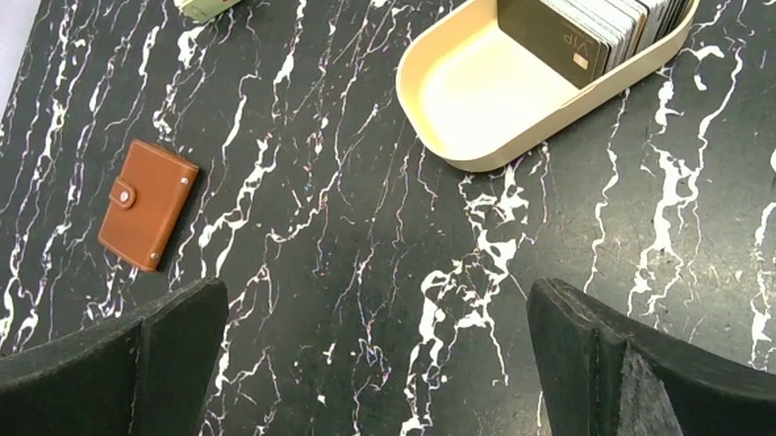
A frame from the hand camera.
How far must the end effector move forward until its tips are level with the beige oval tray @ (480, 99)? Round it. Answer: About 9 inches.
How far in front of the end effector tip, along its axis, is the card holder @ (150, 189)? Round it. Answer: About 10 inches.
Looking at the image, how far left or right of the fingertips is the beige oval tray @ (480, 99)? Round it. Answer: 3 inches to the right.
